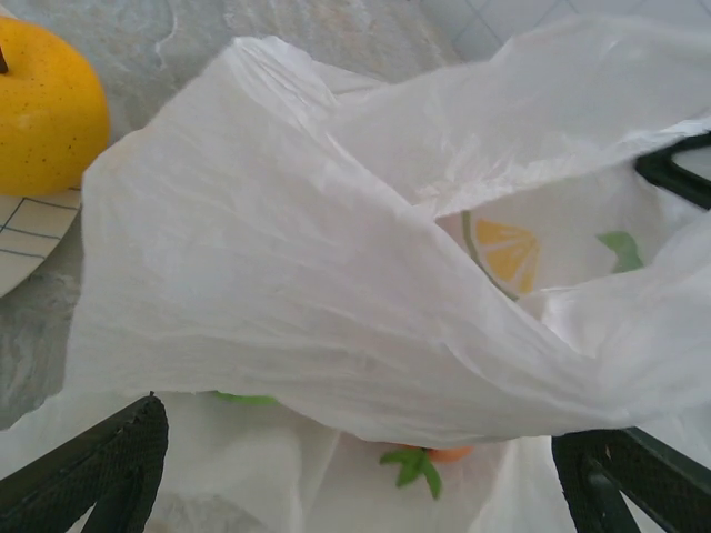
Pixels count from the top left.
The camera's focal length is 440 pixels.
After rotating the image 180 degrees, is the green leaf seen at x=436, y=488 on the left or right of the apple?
Left.
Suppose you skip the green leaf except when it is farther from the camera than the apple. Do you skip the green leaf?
No.
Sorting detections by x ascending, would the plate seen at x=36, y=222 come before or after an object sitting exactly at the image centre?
Before.
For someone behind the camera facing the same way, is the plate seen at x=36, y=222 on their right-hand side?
No.
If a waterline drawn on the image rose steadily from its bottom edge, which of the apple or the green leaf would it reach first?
The green leaf.
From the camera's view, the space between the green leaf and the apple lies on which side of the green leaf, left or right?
Left.
